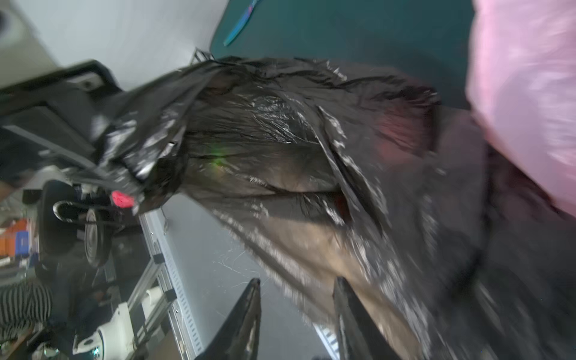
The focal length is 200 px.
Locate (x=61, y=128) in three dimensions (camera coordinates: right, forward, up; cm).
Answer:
(-14.3, 12.5, 2.8)

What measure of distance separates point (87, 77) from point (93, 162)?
5.9 centimetres

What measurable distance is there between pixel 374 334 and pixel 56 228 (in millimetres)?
1345

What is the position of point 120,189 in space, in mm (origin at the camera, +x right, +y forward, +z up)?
(-111, 131, -8)

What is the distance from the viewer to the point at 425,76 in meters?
0.26

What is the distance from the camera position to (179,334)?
0.55 meters

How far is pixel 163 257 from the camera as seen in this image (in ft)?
2.02

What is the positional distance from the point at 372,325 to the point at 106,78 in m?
0.21

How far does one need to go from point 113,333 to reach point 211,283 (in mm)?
401

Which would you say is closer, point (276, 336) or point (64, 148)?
point (64, 148)

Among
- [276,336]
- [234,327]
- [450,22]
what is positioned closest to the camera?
[234,327]

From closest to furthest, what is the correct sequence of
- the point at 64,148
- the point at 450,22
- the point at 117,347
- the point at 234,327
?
the point at 234,327, the point at 64,148, the point at 450,22, the point at 117,347

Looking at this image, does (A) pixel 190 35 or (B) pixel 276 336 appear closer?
(B) pixel 276 336

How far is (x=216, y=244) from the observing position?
476 millimetres

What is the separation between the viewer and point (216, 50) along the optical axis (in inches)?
20.44

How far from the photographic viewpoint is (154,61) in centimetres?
52.7

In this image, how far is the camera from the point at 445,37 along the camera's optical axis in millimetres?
249

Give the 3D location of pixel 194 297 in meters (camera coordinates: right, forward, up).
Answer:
(-0.247, 0.516, -0.287)

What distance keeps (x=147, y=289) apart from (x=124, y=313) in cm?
10.7

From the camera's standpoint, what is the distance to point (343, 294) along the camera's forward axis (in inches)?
3.09

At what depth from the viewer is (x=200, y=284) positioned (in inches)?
19.86

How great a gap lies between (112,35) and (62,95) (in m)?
0.48

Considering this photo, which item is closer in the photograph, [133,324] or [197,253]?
[197,253]
